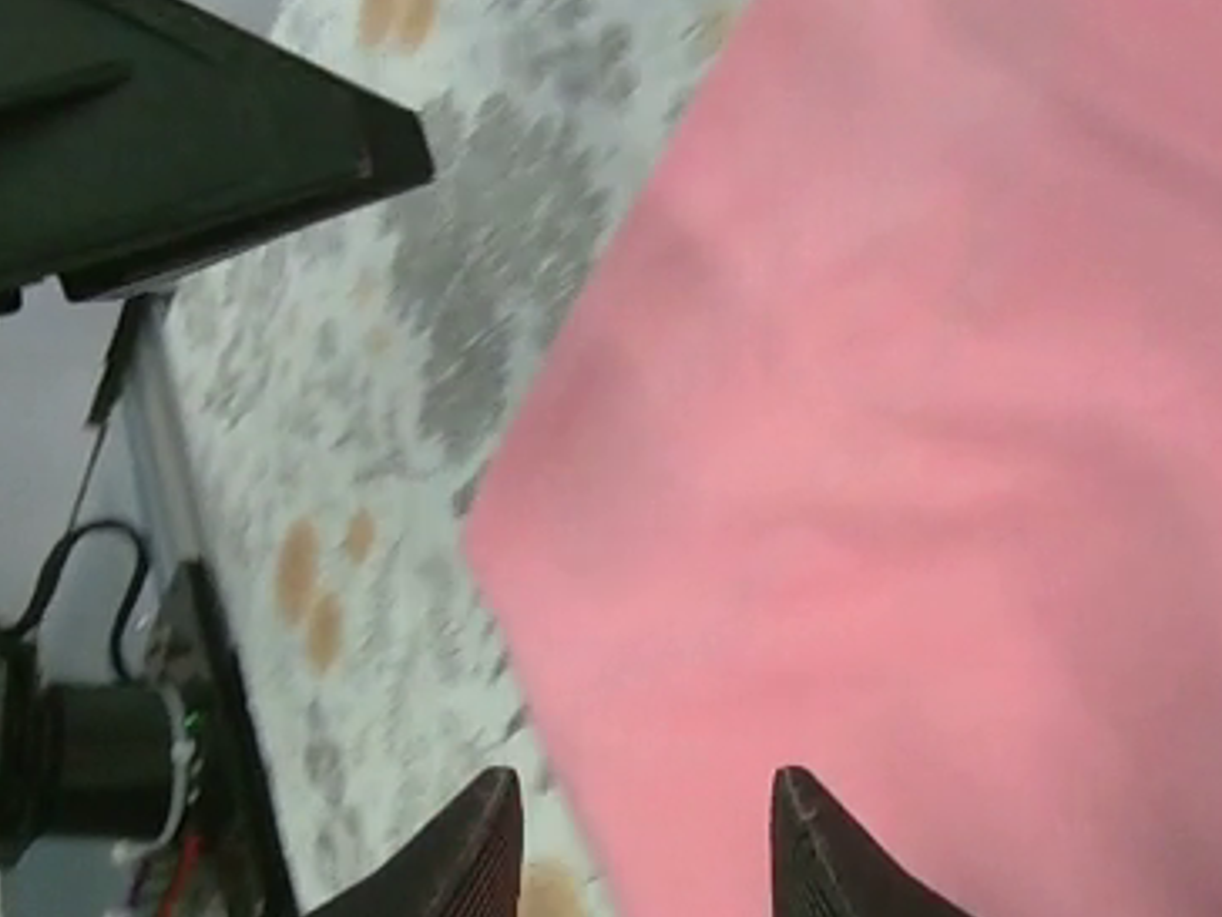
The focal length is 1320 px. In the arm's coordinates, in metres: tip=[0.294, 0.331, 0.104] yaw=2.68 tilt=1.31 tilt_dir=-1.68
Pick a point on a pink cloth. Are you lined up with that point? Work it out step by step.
Pink cloth: at (1129, 414)
Going straight down, the gripper lands at: (1111, 838)
Error right in the picture ≈ 0.011 m
Error up in the picture ≈ 0.065 m
Picture right, in the arm's axes = (cos(yaw), sin(yaw)) = (cos(2.68), sin(2.68)) = (-0.895, 0.445)
Picture up, in the arm's axes = (-sin(yaw), cos(yaw)) = (-0.445, -0.895)
Move = error right * picture right + error up * picture up = 0.011 * (-0.895, 0.445) + 0.065 * (-0.445, -0.895) = (-0.039, -0.053) m
New position = tip + move = (0.294, 0.331) + (-0.039, -0.053) = (0.255, 0.278) m
Distance to move = sqrt((-0.039)^2 + (-0.053)^2) = 0.066 m
Lined up (within 0.02 m)? 0.066 >= 0.02, so no
